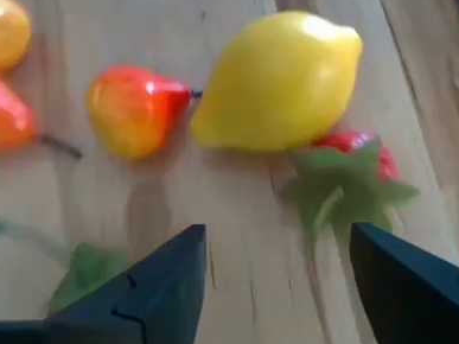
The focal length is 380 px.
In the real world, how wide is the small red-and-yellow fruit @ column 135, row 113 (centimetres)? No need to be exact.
3

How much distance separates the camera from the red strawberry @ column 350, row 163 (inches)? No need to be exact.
5

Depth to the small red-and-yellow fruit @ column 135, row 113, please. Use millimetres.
123

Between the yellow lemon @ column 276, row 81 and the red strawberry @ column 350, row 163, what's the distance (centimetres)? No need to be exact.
4

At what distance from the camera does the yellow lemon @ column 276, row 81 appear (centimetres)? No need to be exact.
12

